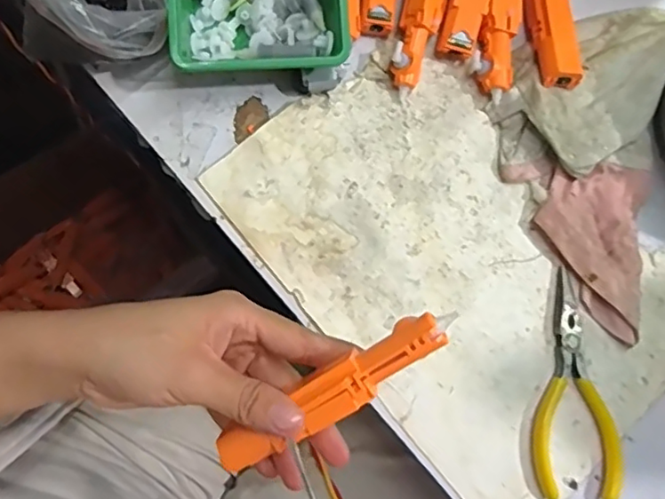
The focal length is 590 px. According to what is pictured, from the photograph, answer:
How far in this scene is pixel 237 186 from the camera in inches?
14.41

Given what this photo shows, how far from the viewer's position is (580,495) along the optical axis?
380mm

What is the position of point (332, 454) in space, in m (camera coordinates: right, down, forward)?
(-0.002, 0.097, 0.307)

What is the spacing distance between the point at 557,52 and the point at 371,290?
0.190 metres

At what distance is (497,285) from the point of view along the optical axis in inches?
15.27

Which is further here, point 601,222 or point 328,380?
point 601,222

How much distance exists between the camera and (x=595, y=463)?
0.382m

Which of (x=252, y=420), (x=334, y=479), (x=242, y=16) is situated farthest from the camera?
(x=334, y=479)

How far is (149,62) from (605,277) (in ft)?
1.032

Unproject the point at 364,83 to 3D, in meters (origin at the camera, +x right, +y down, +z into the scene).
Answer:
(0.020, -0.112, 0.389)

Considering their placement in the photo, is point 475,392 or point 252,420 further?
point 475,392

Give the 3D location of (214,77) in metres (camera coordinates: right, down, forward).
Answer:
(-0.078, -0.114, 0.370)

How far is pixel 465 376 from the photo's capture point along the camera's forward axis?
0.377 m

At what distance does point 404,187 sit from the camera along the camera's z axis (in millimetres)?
385

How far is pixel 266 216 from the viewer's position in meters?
0.368

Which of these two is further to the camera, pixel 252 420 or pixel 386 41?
pixel 386 41

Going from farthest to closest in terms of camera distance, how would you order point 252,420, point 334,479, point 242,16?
point 334,479 > point 242,16 > point 252,420

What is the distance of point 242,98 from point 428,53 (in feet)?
0.434

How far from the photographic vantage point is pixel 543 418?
0.376 metres

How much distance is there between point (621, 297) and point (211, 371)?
0.253m

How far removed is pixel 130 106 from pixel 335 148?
0.136m

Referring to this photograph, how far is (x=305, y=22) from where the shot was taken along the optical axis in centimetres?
36.4

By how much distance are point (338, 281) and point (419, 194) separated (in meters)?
0.077
